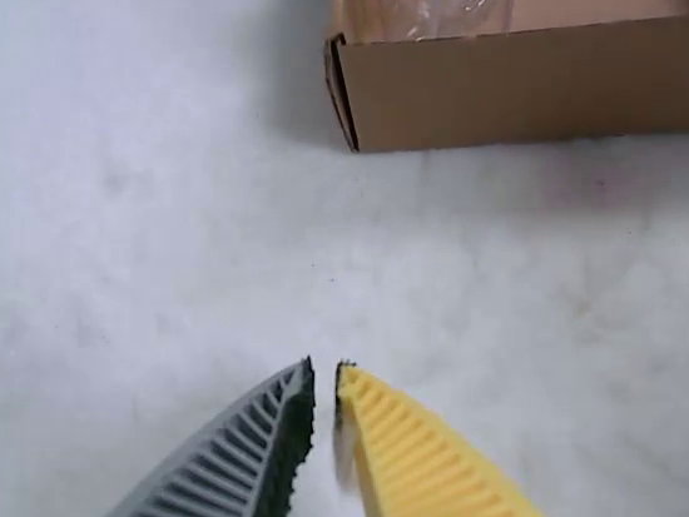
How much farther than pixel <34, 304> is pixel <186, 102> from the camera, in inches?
approximately 1.2 in

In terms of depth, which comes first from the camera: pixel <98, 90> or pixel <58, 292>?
pixel <58, 292>

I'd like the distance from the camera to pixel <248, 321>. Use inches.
approximately 7.0 in

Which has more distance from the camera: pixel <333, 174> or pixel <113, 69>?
pixel <113, 69>

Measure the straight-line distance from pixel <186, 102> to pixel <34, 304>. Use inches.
approximately 3.6 in

